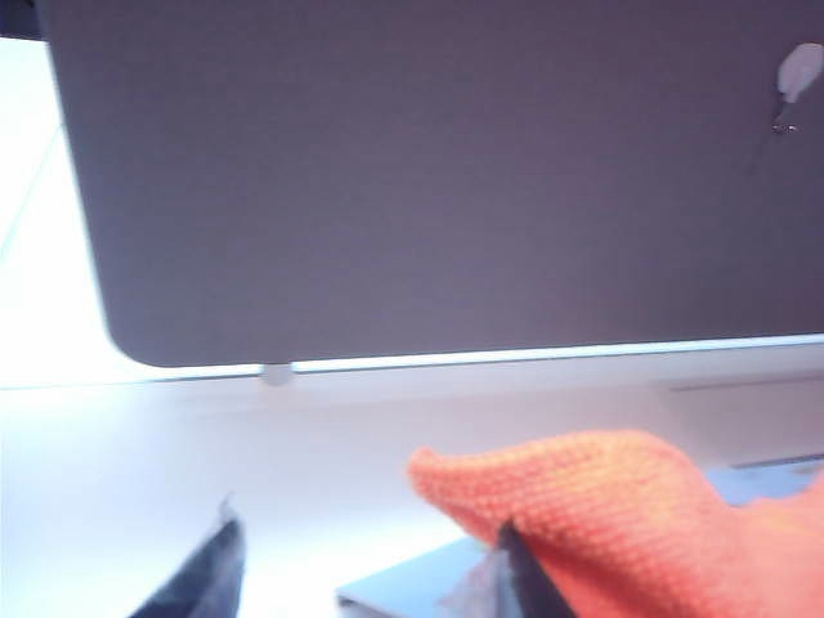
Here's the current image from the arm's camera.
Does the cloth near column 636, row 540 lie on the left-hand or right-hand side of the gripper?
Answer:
Right
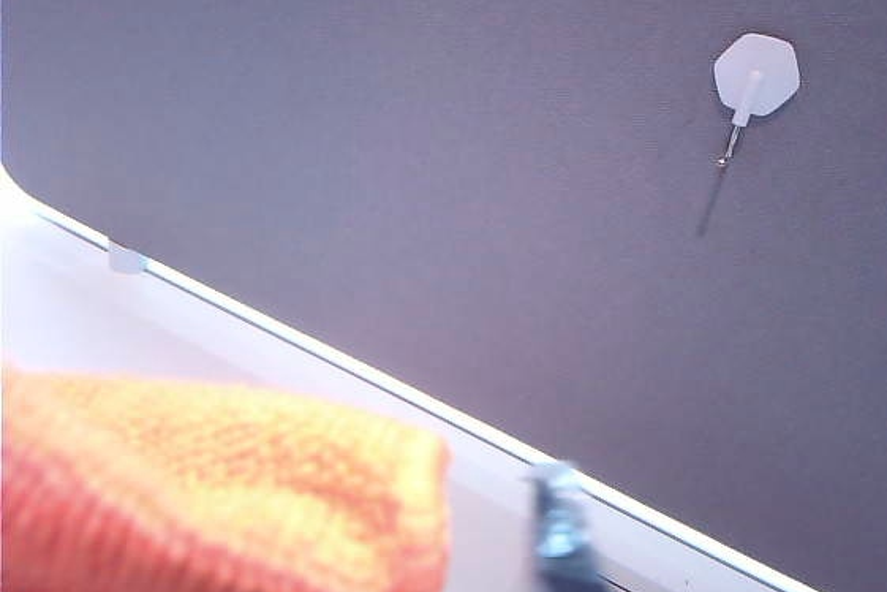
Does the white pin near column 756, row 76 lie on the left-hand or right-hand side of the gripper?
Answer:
Right
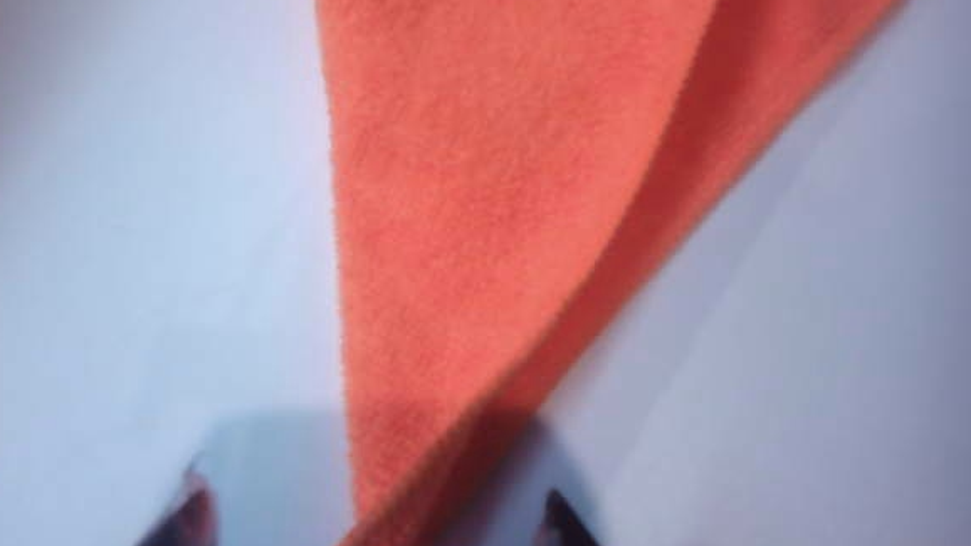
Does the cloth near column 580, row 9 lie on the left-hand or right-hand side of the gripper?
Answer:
Right
